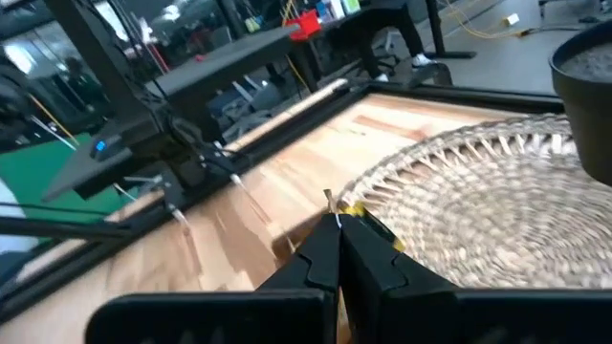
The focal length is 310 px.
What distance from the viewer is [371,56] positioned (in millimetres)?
2944

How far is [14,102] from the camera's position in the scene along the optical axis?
268 mm

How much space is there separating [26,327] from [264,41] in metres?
0.819

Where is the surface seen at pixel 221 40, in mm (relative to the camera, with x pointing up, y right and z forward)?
(1377, -946, 3201)

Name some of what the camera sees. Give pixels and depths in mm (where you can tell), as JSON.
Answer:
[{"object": "sachet", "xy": [331, 203]}, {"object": "wicker mat", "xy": [497, 210], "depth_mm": 260}, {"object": "dark plant pot", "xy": [588, 72]}]

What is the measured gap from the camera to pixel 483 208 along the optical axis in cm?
26.7

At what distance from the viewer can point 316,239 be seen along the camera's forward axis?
8.2cm

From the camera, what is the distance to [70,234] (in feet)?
1.434

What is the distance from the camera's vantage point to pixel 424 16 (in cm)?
345.6

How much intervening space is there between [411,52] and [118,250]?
3210 millimetres

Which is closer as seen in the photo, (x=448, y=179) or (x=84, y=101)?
(x=448, y=179)

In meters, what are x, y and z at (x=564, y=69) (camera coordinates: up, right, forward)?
(0.080, 0.194, 0.235)

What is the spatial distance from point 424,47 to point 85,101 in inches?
144.68

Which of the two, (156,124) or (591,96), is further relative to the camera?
(156,124)

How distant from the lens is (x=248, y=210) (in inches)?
17.02

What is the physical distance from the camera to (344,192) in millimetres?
367

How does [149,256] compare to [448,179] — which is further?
[149,256]

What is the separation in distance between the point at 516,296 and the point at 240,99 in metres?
3.620
